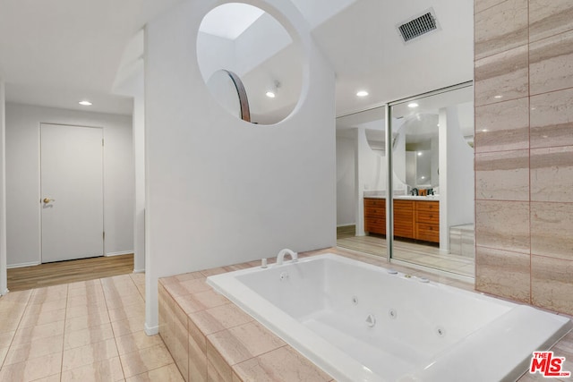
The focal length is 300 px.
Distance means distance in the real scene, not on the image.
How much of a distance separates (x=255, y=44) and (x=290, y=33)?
1.01 meters

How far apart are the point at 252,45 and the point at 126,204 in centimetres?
296

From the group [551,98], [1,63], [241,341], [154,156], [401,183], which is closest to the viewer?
[241,341]

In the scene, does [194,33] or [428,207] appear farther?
[428,207]

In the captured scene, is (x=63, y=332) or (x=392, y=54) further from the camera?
(x=392, y=54)

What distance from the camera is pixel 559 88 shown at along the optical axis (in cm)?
150

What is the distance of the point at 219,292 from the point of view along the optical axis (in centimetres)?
179

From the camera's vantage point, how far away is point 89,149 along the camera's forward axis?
436cm

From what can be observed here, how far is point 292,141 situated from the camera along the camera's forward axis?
2.71 metres

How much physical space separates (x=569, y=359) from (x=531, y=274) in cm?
60

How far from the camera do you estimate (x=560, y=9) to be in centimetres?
150

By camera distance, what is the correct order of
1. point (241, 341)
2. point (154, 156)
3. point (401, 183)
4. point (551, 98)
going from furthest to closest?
1. point (401, 183)
2. point (154, 156)
3. point (551, 98)
4. point (241, 341)

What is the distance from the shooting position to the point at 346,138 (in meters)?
4.79

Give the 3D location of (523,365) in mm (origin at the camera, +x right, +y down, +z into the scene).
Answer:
(799, 589, 1022)

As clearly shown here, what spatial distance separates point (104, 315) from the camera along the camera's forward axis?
8.05ft

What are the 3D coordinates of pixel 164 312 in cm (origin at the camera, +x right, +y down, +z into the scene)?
(-78, 78, 194)

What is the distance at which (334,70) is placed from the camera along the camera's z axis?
3.03m

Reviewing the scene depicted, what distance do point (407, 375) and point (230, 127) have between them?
76.9 inches

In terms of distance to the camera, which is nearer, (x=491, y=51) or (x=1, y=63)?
(x=491, y=51)

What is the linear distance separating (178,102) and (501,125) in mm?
2035

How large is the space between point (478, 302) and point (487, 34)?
152cm

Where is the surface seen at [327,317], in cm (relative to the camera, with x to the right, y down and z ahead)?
(30, 92, 221)

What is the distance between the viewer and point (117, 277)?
11.2 feet
